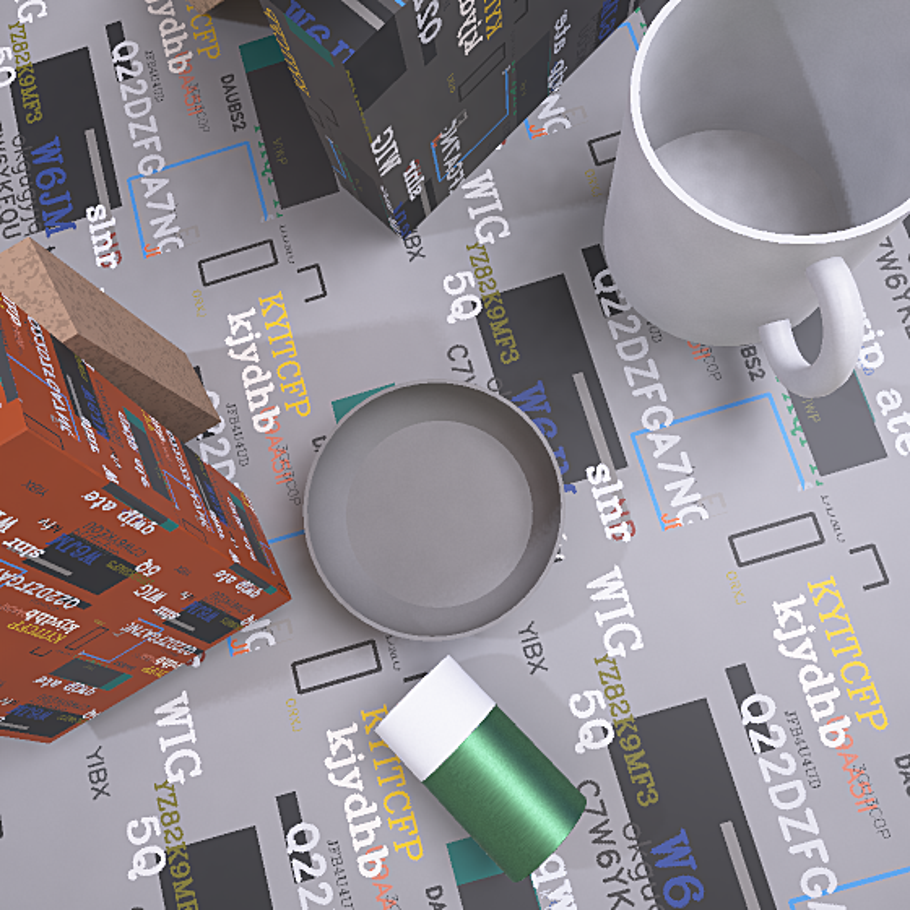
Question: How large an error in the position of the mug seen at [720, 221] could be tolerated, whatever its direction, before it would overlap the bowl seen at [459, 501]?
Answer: 59 mm.

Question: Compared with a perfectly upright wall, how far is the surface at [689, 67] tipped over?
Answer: 0 degrees.

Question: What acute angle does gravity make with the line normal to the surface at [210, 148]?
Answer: 0 degrees.

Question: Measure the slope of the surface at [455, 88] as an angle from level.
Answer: 90 degrees.

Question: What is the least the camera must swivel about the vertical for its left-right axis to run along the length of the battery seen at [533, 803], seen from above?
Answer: 45 degrees.

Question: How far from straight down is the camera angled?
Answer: 12 degrees.

